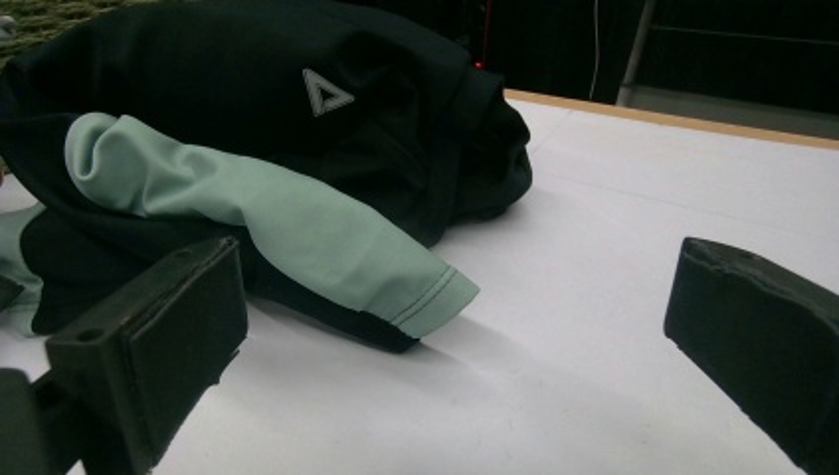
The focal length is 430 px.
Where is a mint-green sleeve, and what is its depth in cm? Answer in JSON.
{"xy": [287, 224], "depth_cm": 16.7}
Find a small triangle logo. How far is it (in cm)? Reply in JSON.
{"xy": [325, 94], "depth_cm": 20.4}
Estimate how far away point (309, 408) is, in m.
0.159
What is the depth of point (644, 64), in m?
1.435
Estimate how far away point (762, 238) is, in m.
0.244
